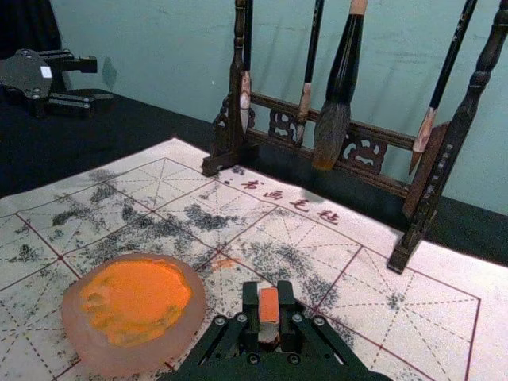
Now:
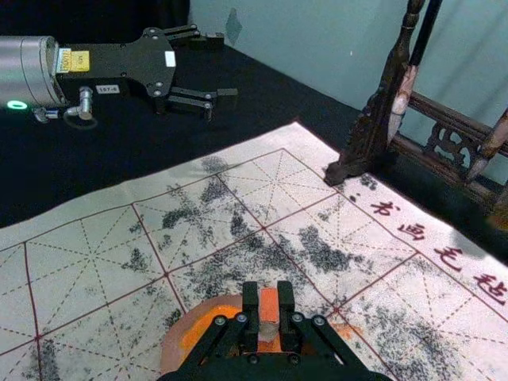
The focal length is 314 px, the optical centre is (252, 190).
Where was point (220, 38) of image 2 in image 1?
[93, 60]
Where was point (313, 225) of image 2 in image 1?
[196, 203]
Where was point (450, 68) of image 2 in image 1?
[281, 83]
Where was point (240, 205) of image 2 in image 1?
[129, 199]
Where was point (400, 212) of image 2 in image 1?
[264, 185]
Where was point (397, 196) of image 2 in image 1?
[260, 176]
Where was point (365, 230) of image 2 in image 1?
[238, 200]
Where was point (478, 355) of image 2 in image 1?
[322, 254]
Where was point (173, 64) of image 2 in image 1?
[49, 76]
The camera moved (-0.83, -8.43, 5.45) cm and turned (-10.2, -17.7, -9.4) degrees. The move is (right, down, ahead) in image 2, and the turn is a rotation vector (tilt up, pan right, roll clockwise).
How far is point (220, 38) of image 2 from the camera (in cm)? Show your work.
Match in image 1: (93, 60)
Lens distortion: small
Corrected for the turn = (93, 60) rotated by (10.2, 17.7, 9.4) degrees = (219, -13)
Disparity in y = -13 − 38 = -51 px
Pixels from centre = -13 − 190 = -203 px
Depth = (focal length × move down − pixels from centre × move ahead) ÷ disparity = (314 × (-8.43) − (-203) × 5.45) ÷ (-51) = (-2647.02 − (-1106.35)) ÷ (-51) = -1540.67 ÷ (-51) = 30.2 cm
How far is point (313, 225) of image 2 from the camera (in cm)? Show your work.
Match in image 1: (196, 203)
Lens distortion: small
Corrected for the turn = (196, 203) rotated by (10.2, 17.7, 9.4) degrees = (297, 145)
Disparity in y = 145 − 225 = -80 px
Pixels from centre = 145 − 190 = -45 px
Depth = (focal length × move down − pixels from centre × move ahead) ÷ disparity = (314 × (-8.43) − (-45) × 5.45) ÷ (-80) = (-2647.02 − (-245.25)) ÷ (-80) = -2401.77 ÷ (-80) = 30.0 cm
